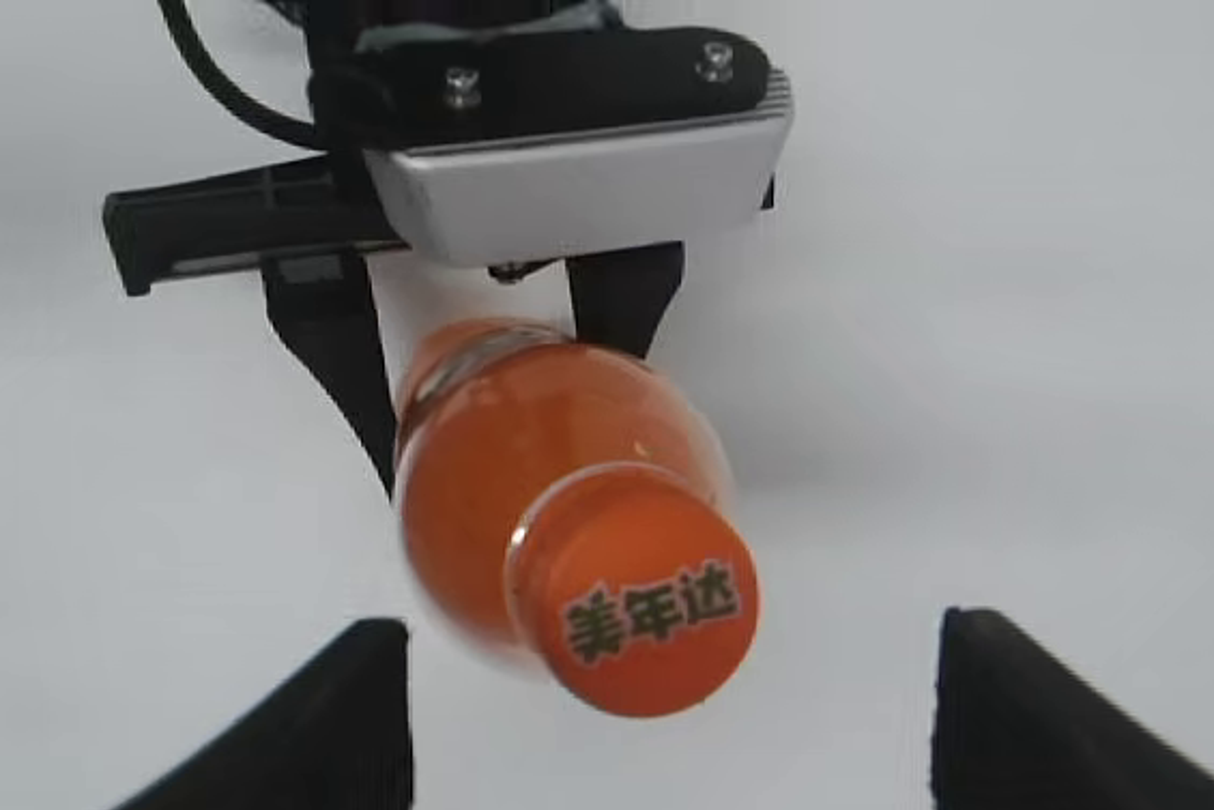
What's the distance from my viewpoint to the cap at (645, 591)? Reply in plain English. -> The cap at (645, 591) appears at a camera distance of 13.0 centimeters.
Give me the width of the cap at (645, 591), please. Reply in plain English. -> The width across the cap at (645, 591) works out to 2.8 centimeters.
